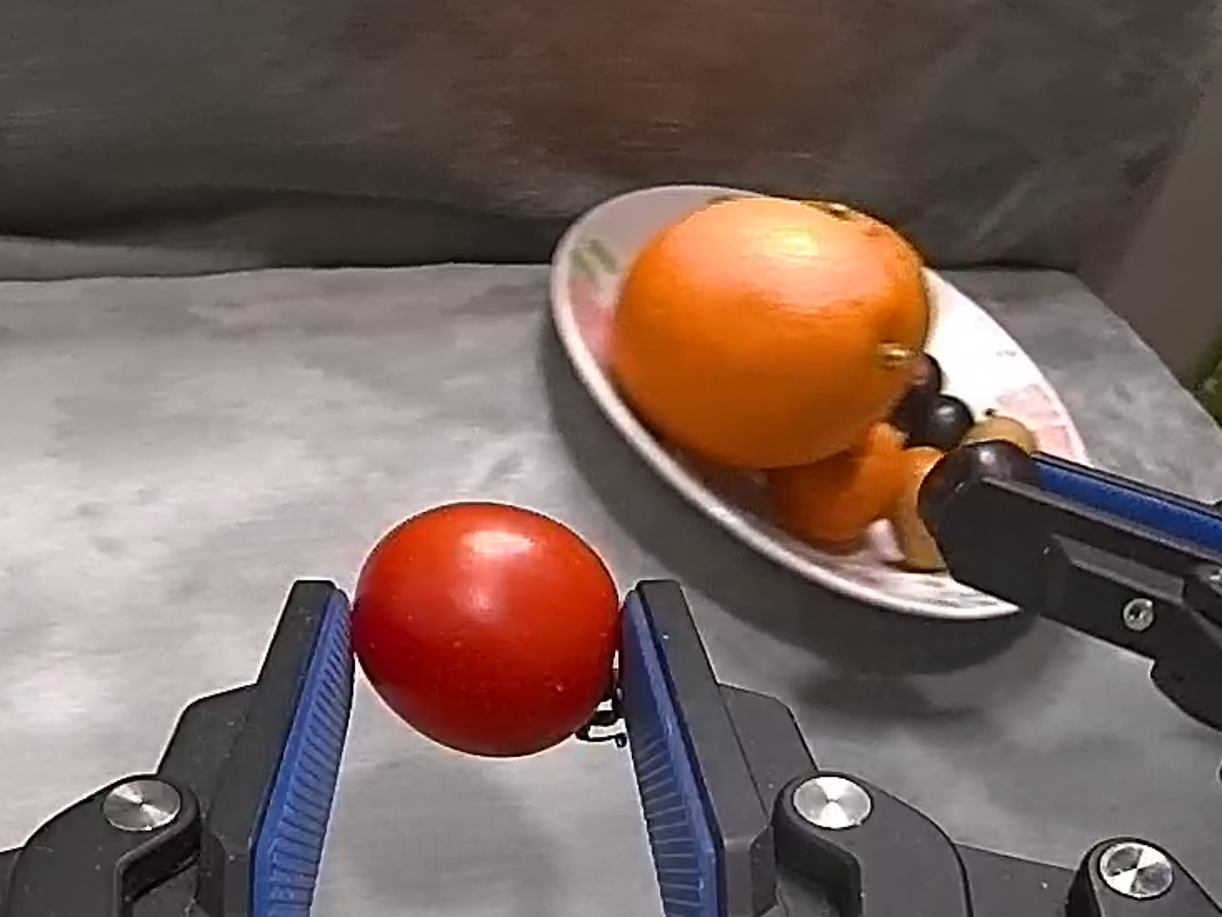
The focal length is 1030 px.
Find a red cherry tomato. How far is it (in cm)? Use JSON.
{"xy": [484, 619], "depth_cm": 11.3}
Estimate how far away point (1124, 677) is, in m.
0.256
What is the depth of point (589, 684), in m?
0.117
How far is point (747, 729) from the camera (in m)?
0.092
